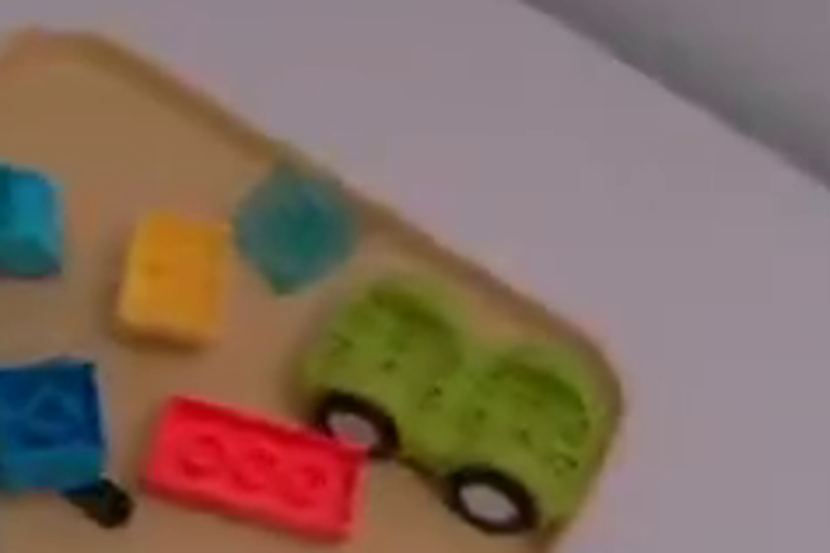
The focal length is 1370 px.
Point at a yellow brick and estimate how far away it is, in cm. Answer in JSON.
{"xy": [173, 278], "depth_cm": 44.6}
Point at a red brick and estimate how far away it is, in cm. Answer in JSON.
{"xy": [250, 467], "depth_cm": 42.2}
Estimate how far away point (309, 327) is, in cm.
47.2
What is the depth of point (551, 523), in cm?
42.9
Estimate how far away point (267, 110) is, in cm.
54.1
